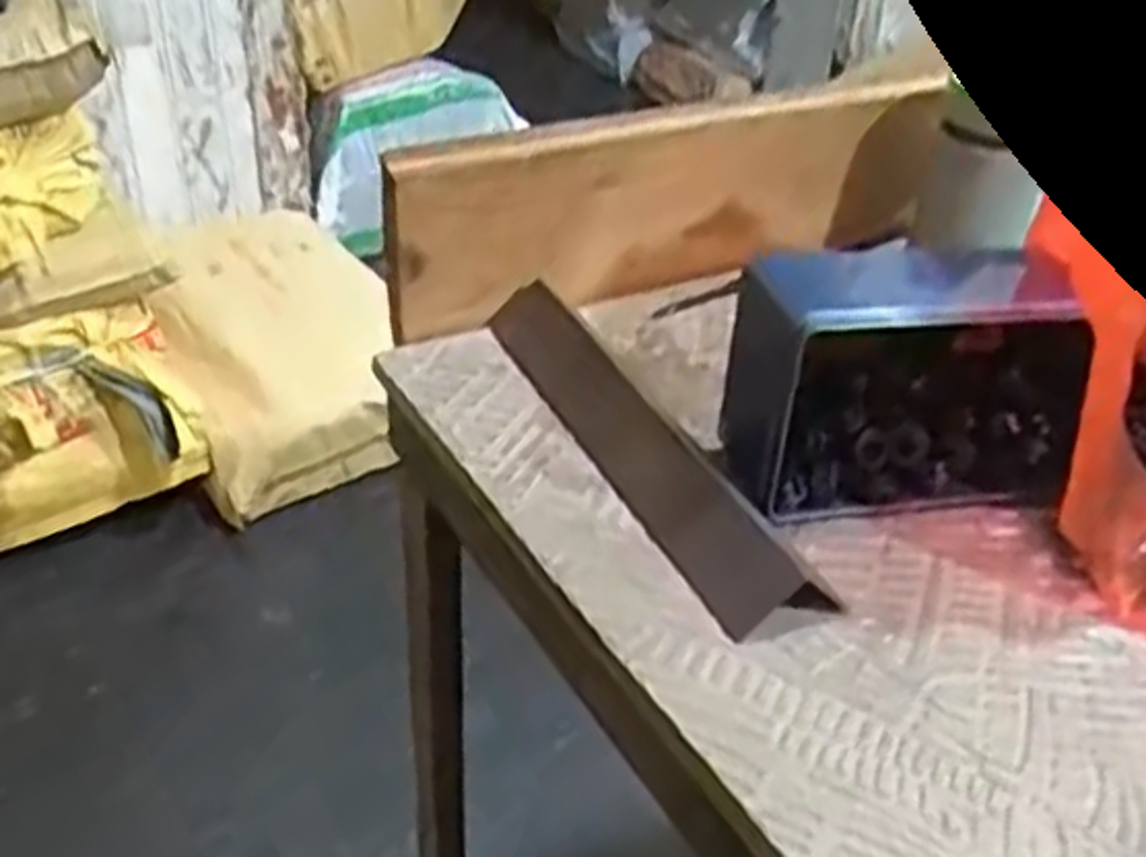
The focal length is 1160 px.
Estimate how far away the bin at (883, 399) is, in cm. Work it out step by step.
Edge pixels: (725, 381), (1087, 381)
True size ≈ 15.1 cm
Size in pixels = 1087 - 725 = 362 px
Distance = focal length * true size / size in pixels = 1160 * 15.1 / 362 = 48.4 cm
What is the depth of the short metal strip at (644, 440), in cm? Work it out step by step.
Edge pixels: (499, 309), (777, 609)
True size ≈ 18.0 cm
Size in pixels = sqrt((777 - 499)^2 + (609 - 309)^2) = 409 px
Distance = focal length * true size / size in pixels = 1160 * 18.0 / 409 = 51.1 cm
